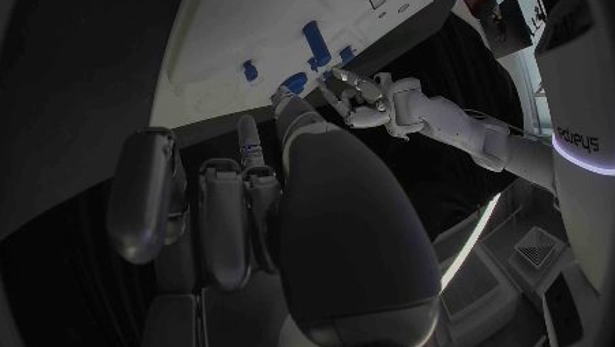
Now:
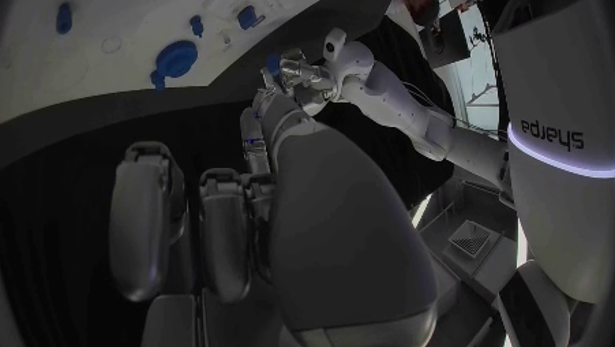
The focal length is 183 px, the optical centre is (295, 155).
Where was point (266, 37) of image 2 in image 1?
[352, 60]
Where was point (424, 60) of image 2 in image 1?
[488, 51]
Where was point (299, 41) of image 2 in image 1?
[375, 57]
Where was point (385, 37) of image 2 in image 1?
[447, 32]
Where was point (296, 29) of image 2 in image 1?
[374, 50]
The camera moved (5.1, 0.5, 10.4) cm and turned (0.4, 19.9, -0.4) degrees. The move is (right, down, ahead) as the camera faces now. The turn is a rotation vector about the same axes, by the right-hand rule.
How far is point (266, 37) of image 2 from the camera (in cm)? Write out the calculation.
Match in image 1: (352, 60)
Lens distortion: too large to triangulate
Depth by eye ~ 34.0 cm
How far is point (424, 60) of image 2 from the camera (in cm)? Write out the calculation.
Match in image 1: (488, 51)
Lens distortion: too large to triangulate
Depth by eye ~ 119.1 cm
